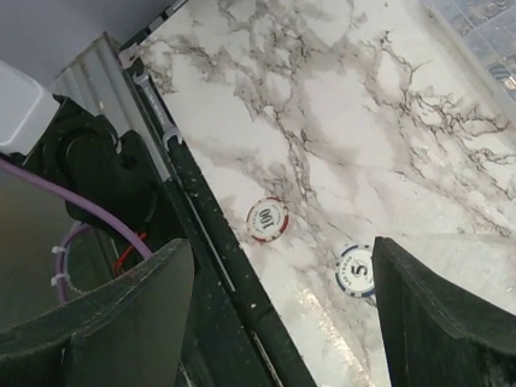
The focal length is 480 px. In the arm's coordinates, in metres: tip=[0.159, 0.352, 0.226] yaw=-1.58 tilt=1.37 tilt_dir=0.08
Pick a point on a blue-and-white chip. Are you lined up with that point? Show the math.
Blue-and-white chip: at (357, 271)
Where the gripper would land, going straight down: (419, 345)
Offset right in the image ≈ -0.039 m
Offset up in the image ≈ 0.056 m
Image right, in the arm's axes = (cos(yaw), sin(yaw)) = (cos(-1.58), sin(-1.58)) = (-0.009, -1.000)
Image up, in the arm's axes = (-sin(yaw), cos(yaw)) = (1.000, -0.009)
Move = offset right · image right + offset up · image up = -0.039 · (-0.009, -1.000) + 0.056 · (1.000, -0.009) = (0.056, 0.038) m
New position = tip + move = (0.159, 0.352) + (0.056, 0.038) = (0.215, 0.390) m
Length of the move = √(0.056² + 0.038²) = 0.068 m
Lined up (within 0.02 m)? 0.068 ≥ 0.02, so no
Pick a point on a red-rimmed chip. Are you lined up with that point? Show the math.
Red-rimmed chip: at (268, 217)
Where the gripper would land, going straight down: (419, 345)
Offset right in the image ≈ -0.115 m
Offset up in the image ≈ 0.114 m
Image right, in the arm's axes = (cos(yaw), sin(yaw)) = (cos(-1.58), sin(-1.58)) = (-0.009, -1.000)
Image up, in the arm's axes = (-sin(yaw), cos(yaw)) = (1.000, -0.009)
Move = offset right · image right + offset up · image up = -0.115 · (-0.009, -1.000) + 0.114 · (1.000, -0.009) = (0.115, 0.114) m
New position = tip + move = (0.159, 0.352) + (0.115, 0.114) = (0.274, 0.466) m
Length of the move = √(0.115² + 0.114²) = 0.162 m
Lined up (within 0.02 m)? 0.162 ≥ 0.02, so no
